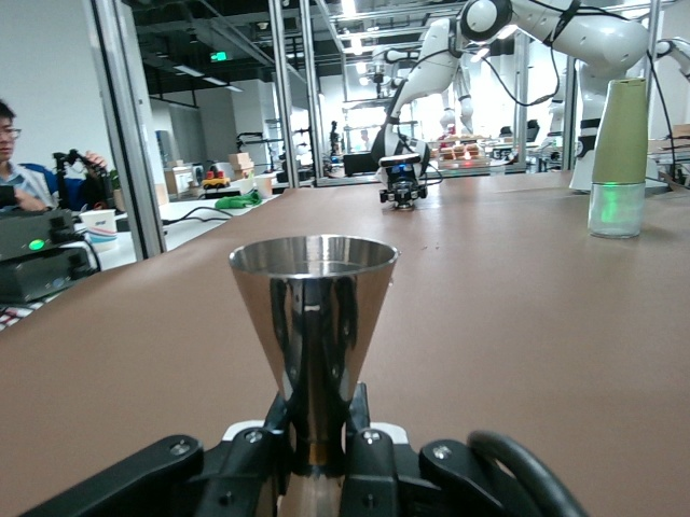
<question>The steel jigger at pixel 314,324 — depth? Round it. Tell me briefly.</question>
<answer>Close to 11 cm.</answer>
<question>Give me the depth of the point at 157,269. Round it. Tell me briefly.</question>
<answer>Depth: 67 cm.</answer>
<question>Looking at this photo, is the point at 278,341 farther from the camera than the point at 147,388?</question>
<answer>no</answer>
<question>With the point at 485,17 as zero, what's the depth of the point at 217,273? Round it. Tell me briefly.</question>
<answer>Just about -33 cm.</answer>
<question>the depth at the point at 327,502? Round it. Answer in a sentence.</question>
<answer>I'd estimate 13 cm.</answer>
